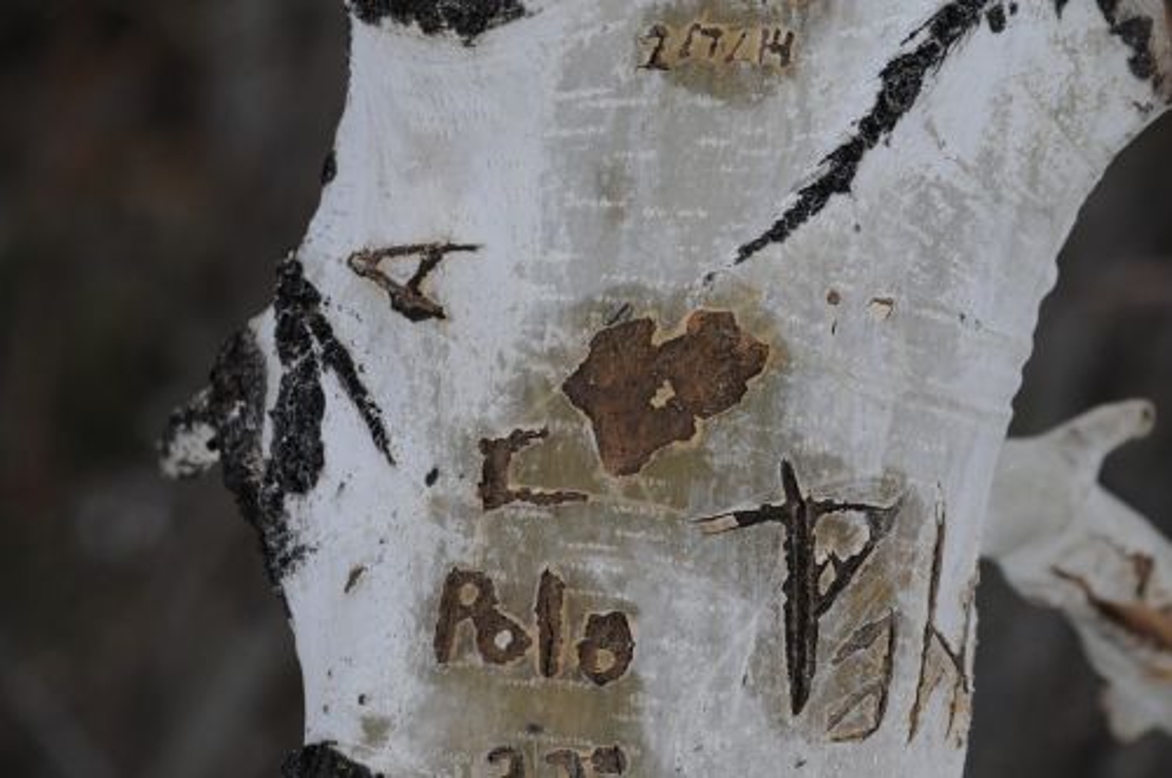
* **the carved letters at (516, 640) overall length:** 0.06 metres
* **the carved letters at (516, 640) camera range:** 0.89 metres
